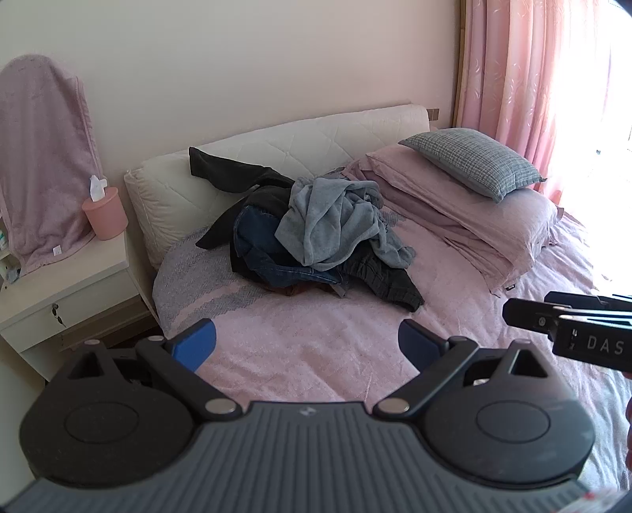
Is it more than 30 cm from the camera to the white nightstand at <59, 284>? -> Yes.
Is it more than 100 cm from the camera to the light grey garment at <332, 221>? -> No.
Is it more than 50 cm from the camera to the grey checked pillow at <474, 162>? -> Yes.
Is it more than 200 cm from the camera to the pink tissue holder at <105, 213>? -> No.
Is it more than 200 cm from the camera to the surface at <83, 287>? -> No.
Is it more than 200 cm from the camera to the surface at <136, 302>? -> No.
